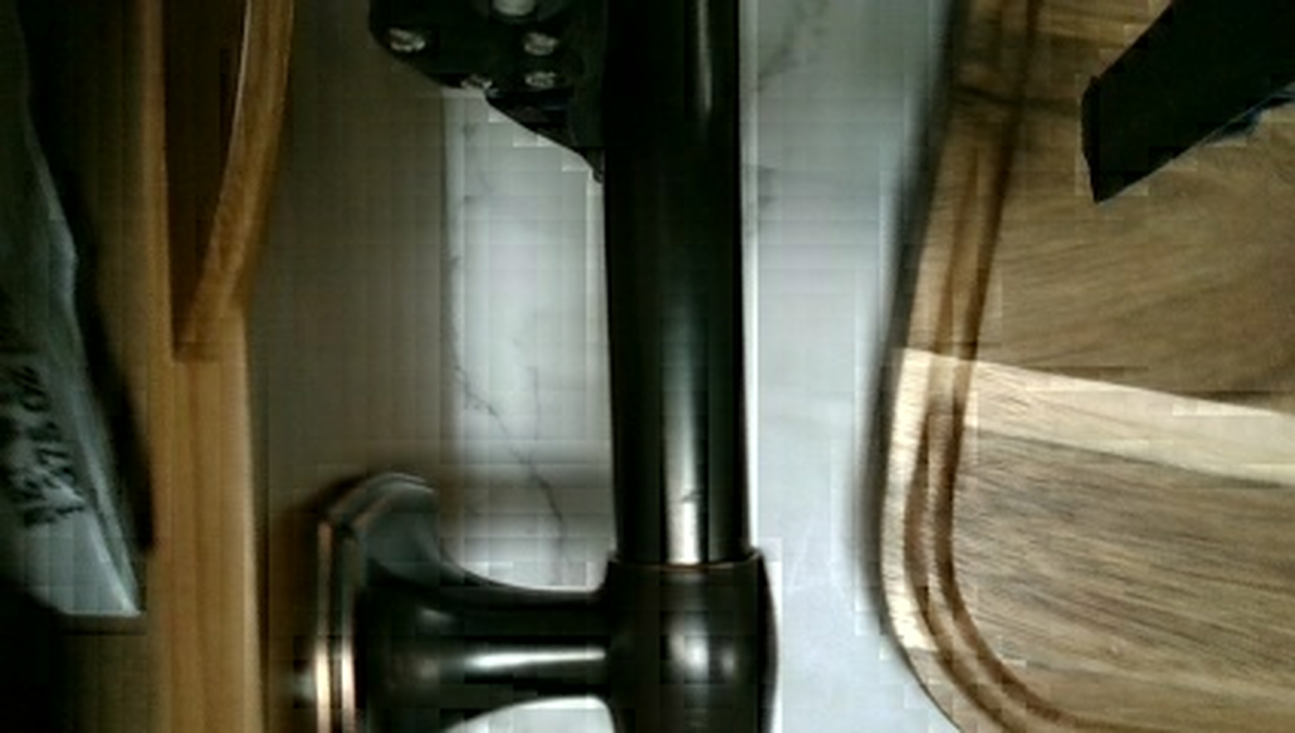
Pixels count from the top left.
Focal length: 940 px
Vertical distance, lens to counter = 219 mm
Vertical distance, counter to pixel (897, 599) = 16 mm
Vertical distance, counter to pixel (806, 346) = 0 mm
